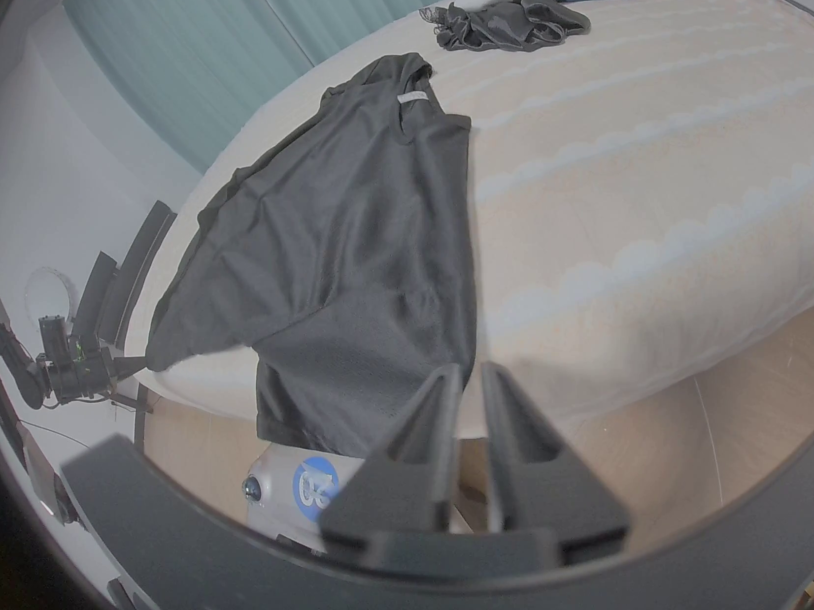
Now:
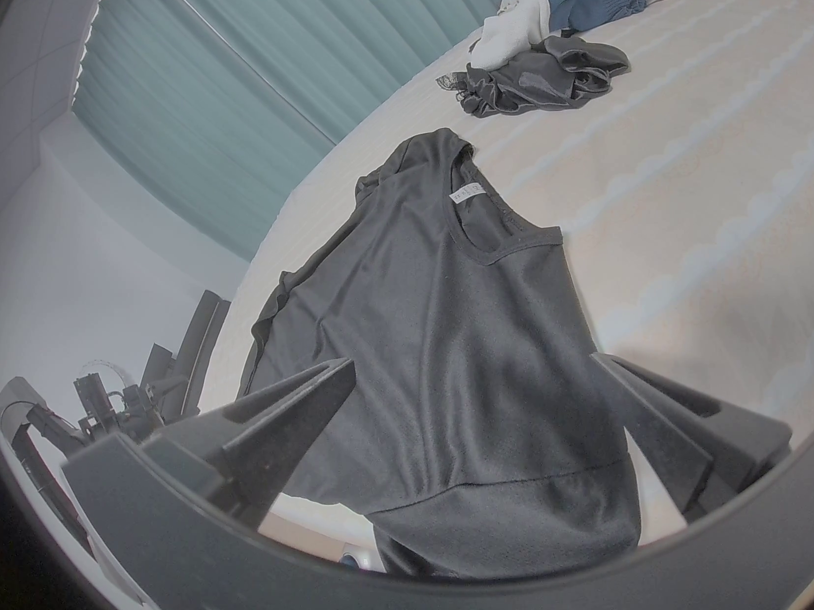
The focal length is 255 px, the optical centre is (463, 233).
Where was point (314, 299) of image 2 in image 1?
[260, 184]
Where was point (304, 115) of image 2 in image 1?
[290, 32]
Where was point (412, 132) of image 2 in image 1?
[386, 53]
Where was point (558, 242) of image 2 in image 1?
[466, 127]
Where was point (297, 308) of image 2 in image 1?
[245, 196]
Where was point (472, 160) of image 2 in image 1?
[428, 80]
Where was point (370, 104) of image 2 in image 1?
[359, 33]
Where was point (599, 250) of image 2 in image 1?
[498, 140]
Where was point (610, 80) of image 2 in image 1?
[565, 37]
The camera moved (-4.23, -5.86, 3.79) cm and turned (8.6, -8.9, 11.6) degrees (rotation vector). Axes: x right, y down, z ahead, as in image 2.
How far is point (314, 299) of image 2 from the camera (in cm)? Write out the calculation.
Same point in image 1: (260, 184)
Lens distortion: too large to triangulate
Estimated depth ~ 33.3 cm
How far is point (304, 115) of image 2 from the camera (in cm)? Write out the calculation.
Same point in image 1: (290, 32)
Lens distortion: too large to triangulate
Estimated depth ~ 140.0 cm
